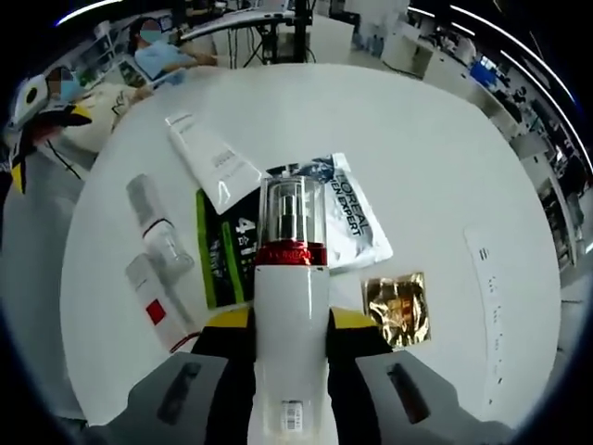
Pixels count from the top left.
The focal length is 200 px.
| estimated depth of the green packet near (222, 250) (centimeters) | 15.6 |
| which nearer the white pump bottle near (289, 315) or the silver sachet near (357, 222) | white pump bottle |
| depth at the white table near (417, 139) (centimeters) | 23.2 |
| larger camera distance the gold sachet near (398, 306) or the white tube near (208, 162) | white tube |
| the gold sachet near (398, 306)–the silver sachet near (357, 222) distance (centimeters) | 8.2 |
